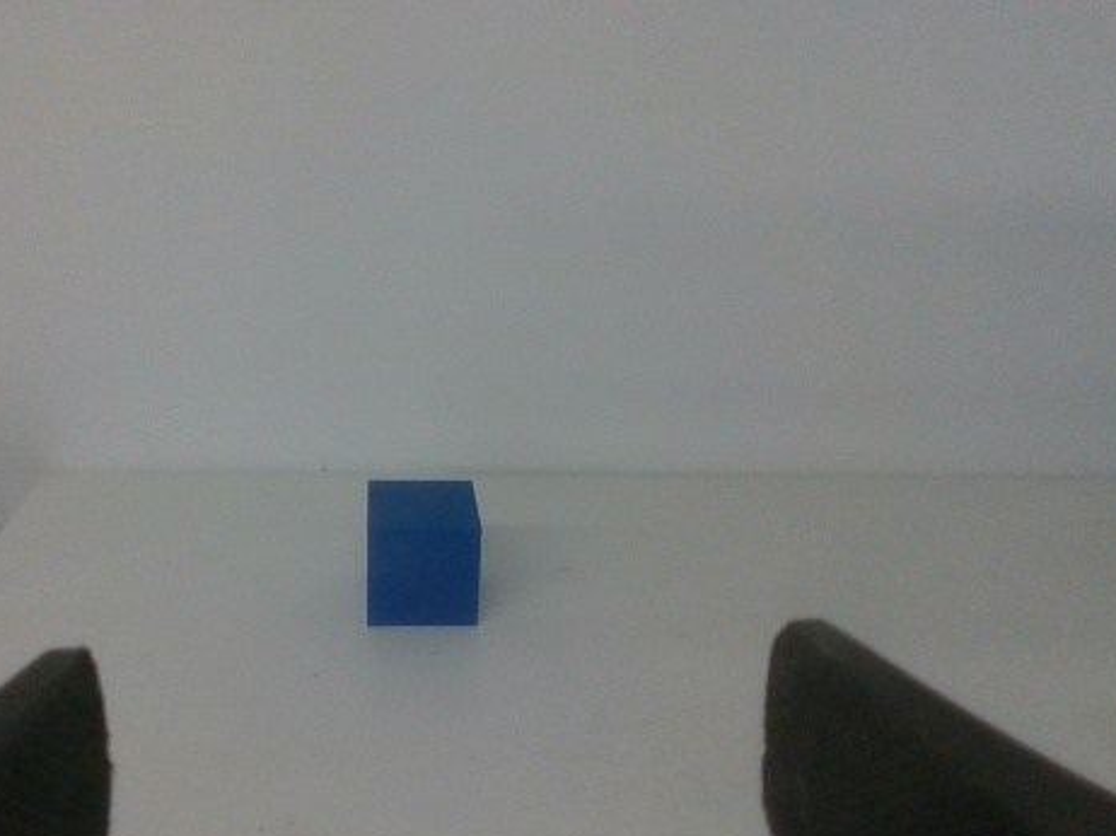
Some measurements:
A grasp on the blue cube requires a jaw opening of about 49 millimeters.
